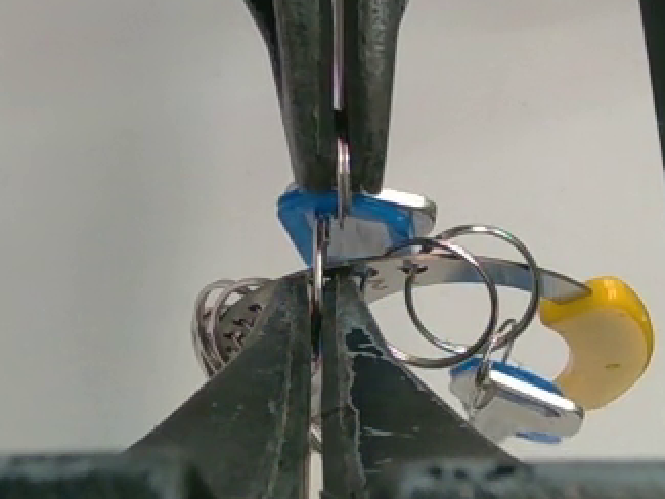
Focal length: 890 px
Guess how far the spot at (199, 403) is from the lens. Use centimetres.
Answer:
About 9.3 cm from the camera.
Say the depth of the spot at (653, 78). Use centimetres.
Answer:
Close to 43.2 cm.
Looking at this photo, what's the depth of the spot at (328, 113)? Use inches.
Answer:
Close to 4.8 in.
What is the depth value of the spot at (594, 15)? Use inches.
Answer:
Looks like 17.6 in.
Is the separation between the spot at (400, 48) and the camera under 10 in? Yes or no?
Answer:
no
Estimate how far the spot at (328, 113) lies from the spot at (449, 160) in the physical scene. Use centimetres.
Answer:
I get 31.3 cm.
